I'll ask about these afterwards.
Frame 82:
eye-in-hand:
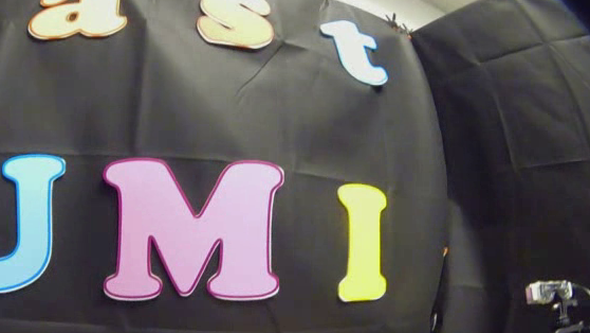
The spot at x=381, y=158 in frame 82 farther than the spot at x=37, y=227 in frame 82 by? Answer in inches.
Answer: 15.7in farther.
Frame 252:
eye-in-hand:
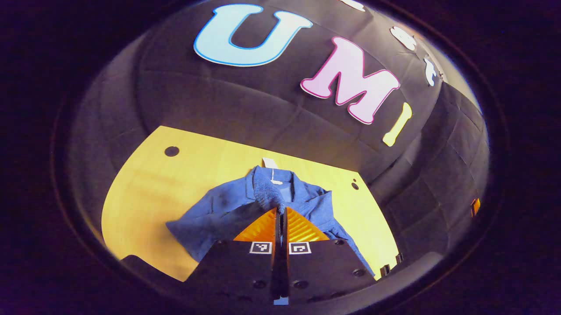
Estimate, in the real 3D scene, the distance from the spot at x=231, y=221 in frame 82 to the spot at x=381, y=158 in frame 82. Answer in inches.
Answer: About 17.9in.
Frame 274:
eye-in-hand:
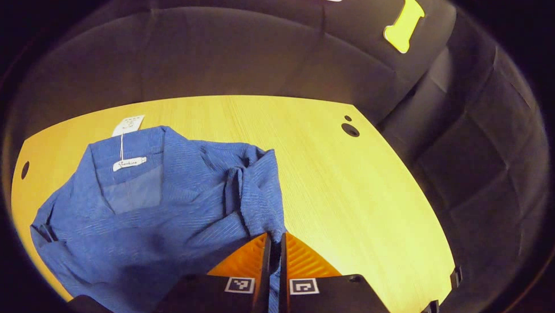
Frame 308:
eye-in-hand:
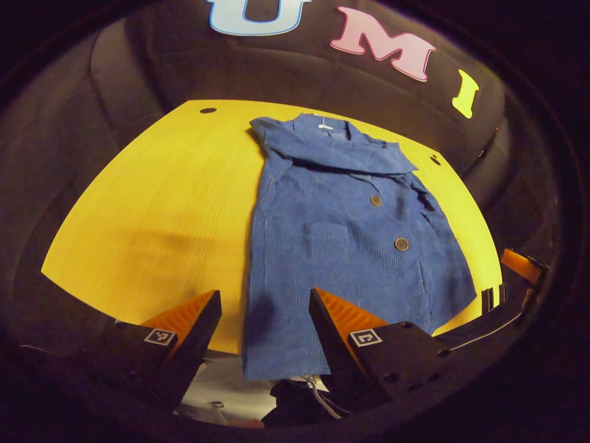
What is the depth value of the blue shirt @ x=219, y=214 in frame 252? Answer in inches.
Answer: Maybe 10.7in.
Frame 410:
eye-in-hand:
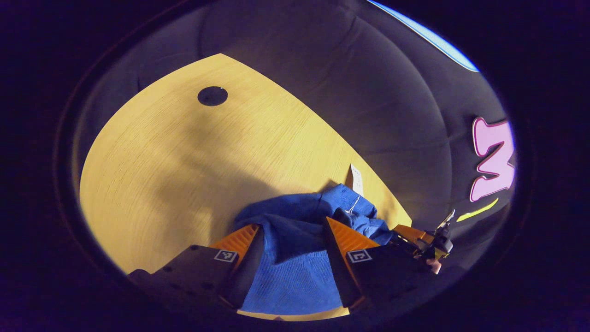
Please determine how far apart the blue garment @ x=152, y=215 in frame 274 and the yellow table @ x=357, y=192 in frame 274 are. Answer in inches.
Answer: Estimated: 12.3in.
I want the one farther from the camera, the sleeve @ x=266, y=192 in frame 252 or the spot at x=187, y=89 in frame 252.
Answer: The spot at x=187, y=89 in frame 252, I'd say.
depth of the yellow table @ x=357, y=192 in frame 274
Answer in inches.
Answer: Its depth is about 11.5in.
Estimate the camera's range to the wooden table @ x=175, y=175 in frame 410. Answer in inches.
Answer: It's 6.3in away.
